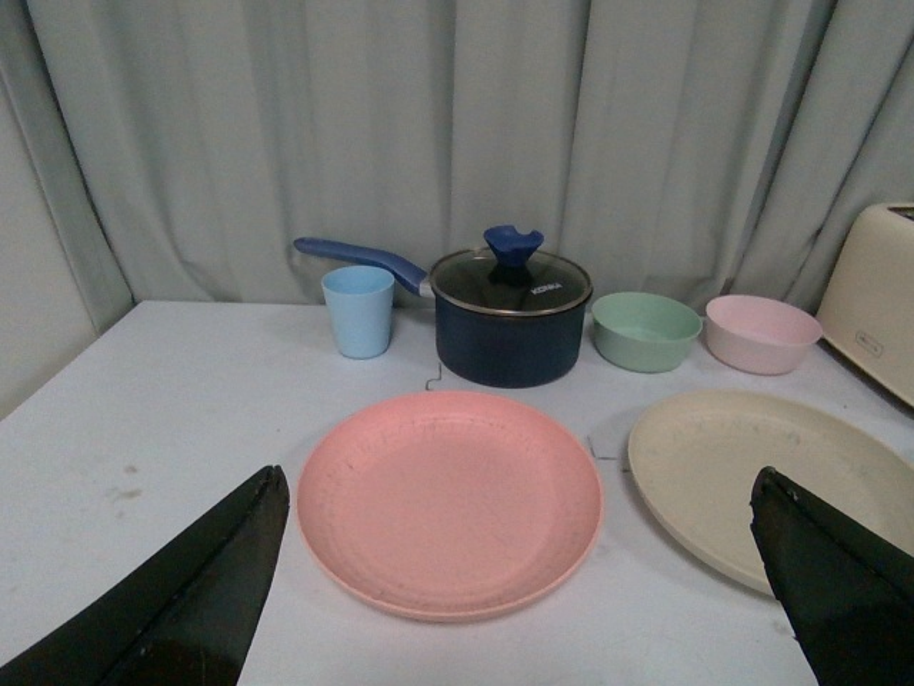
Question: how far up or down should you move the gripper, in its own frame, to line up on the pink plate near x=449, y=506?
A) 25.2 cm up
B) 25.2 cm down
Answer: B

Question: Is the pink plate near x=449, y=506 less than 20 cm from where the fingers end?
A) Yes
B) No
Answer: B

